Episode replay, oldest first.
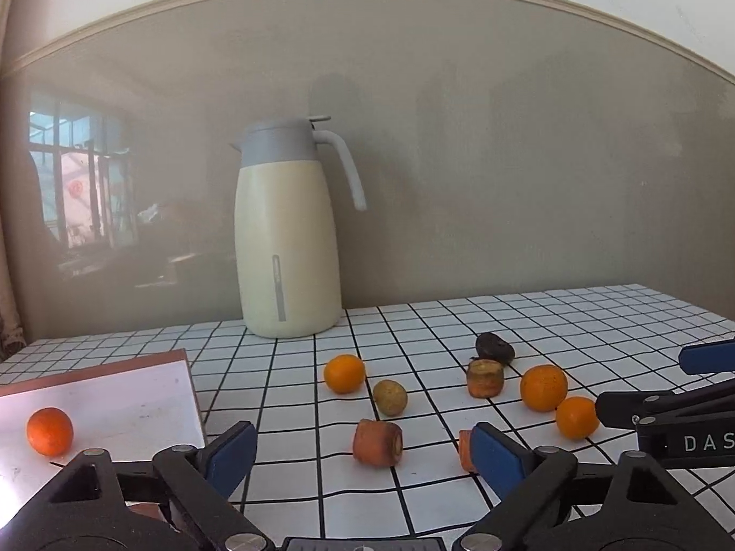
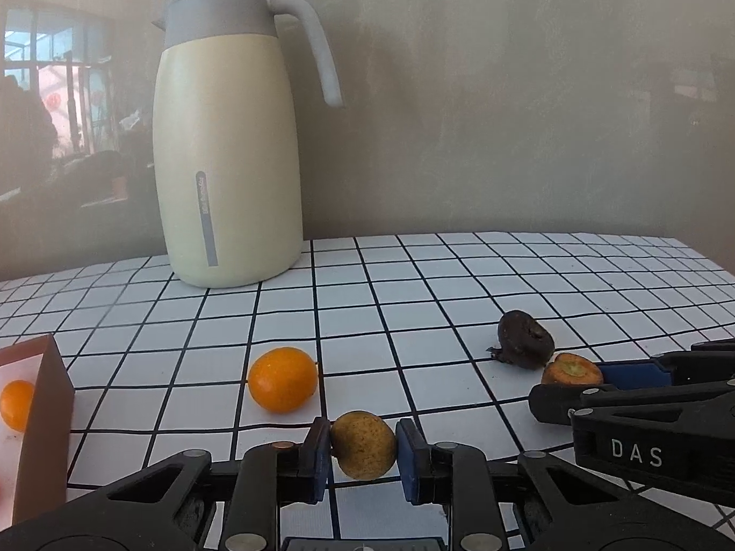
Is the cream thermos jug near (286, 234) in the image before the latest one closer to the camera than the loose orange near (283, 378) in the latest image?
no
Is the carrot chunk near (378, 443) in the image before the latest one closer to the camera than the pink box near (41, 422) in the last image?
no
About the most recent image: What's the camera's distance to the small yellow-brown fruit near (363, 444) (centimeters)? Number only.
13.6
